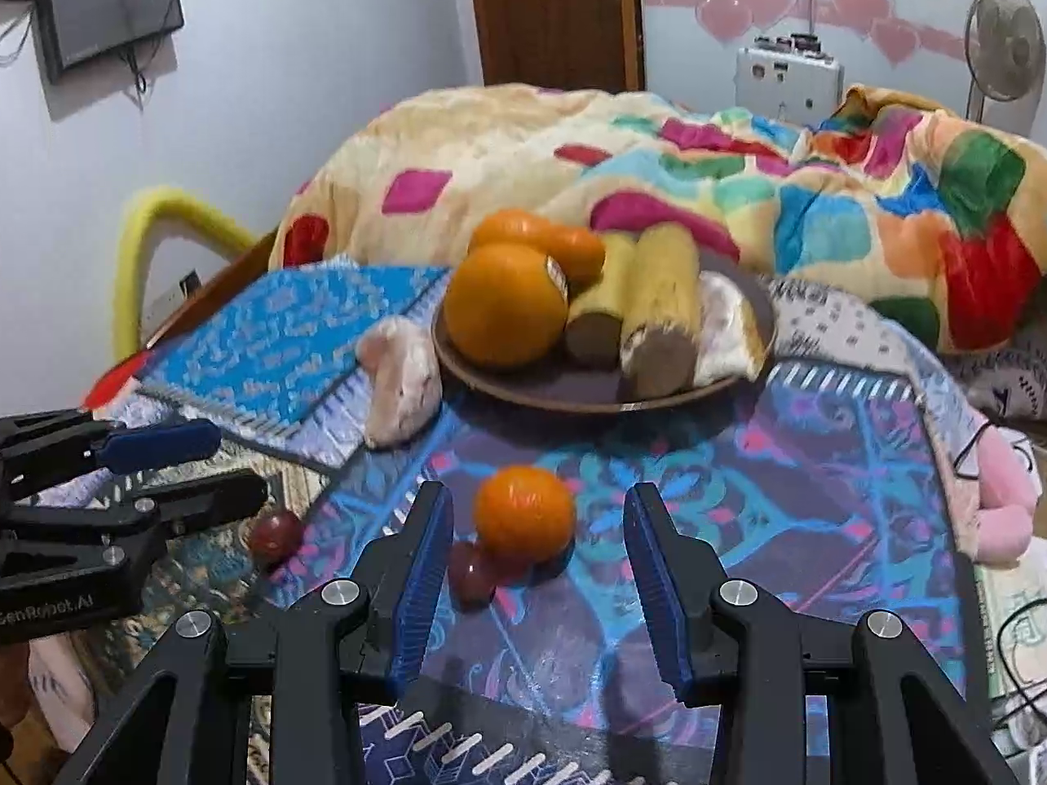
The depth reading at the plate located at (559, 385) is 0.25 meters.
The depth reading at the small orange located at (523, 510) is 0.16 meters.
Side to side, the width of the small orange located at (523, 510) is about 0.03 meters.
